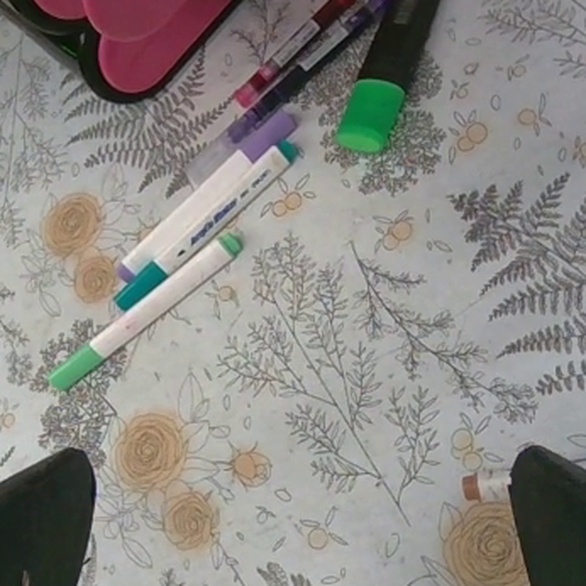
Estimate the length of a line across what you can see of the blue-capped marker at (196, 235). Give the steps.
True size: about 12.2 cm
Edge pixels: (121, 307), (292, 145)
Size in pixels = sqrt((292 - 121)^2 + (307 - 145)^2) = 236 px
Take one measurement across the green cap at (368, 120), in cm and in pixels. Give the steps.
True size: about 3.6 cm
Edge pixels: (357, 150), (383, 82)
Size in pixels = sqrt((383 - 357)^2 + (150 - 82)^2) = 73 px
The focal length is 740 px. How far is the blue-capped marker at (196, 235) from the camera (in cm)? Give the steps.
Distance from the camera = focal length * true size / size in pixels = 740 * 12.2 / 236 = 38.3 cm
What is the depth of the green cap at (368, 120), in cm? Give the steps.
Distance from the camera = focal length * true size / size in pixels = 740 * 3.6 / 73 = 36.5 cm
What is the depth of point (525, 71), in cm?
35.5
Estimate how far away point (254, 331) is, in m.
0.364
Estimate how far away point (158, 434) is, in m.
0.367
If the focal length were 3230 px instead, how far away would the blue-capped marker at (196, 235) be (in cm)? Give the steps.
Distance from the camera = focal length * true size / size in pixels = 3230 * 12.2 / 236 = 167.0 cm
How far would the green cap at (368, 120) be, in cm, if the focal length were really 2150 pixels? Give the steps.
Distance from the camera = focal length * true size / size in pixels = 2150 * 3.6 / 73 = 106.0 cm
